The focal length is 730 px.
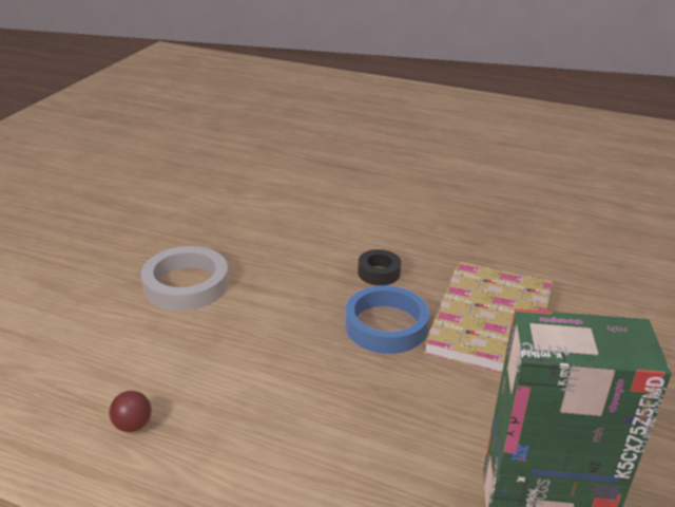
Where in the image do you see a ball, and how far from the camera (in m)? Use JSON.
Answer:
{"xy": [130, 411], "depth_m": 0.681}

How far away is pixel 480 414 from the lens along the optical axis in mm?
732

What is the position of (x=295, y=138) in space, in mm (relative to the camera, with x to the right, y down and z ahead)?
(-73, -200, 1273)

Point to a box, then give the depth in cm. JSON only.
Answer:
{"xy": [573, 410], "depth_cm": 53.9}

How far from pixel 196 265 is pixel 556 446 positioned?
0.53 metres

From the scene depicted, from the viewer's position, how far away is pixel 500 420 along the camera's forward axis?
597mm

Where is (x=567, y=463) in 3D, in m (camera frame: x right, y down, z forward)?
(0.181, 0.164, 0.570)

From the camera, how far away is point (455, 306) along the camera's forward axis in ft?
2.81

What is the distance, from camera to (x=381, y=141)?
1.27 metres

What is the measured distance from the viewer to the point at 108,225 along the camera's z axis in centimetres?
102.0

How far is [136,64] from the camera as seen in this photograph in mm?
1573

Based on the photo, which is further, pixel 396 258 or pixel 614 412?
pixel 396 258

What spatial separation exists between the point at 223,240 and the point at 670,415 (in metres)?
0.59

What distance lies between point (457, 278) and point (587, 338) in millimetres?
367

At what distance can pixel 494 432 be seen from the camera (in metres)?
0.62

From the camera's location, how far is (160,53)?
5.381 ft

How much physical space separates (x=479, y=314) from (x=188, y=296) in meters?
0.34

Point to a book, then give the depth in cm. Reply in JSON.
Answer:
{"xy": [482, 314], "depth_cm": 84.5}

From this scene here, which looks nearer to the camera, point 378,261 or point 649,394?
point 649,394

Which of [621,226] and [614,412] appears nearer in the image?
[614,412]
